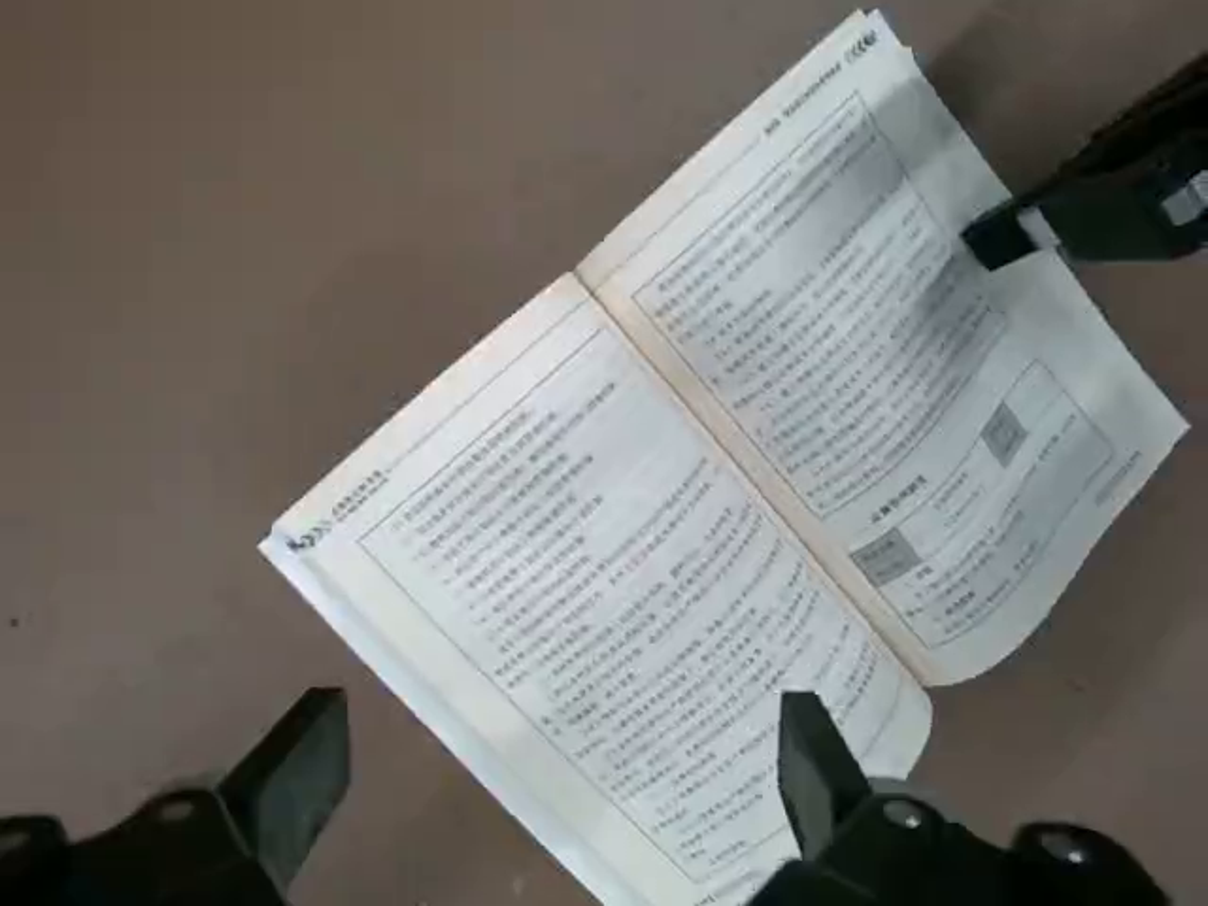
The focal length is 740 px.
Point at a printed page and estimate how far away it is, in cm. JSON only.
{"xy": [542, 555], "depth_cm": 26.2}
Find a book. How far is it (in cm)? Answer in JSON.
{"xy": [782, 448], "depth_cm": 29.0}
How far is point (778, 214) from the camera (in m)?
0.271
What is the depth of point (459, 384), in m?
0.251
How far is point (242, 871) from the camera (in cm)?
7.7
